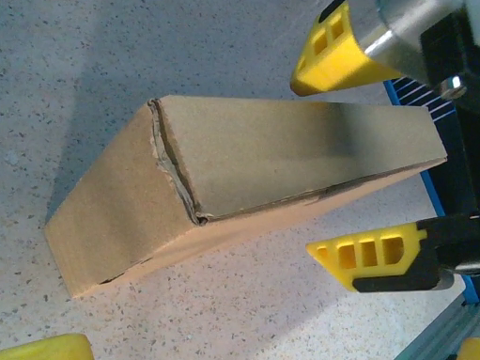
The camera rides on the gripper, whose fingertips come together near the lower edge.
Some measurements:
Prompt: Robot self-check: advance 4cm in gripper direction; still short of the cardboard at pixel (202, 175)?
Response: yes

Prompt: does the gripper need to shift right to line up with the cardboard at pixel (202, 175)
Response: no

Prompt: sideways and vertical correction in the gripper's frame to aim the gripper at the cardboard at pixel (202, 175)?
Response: 2.6cm left and 2.8cm up

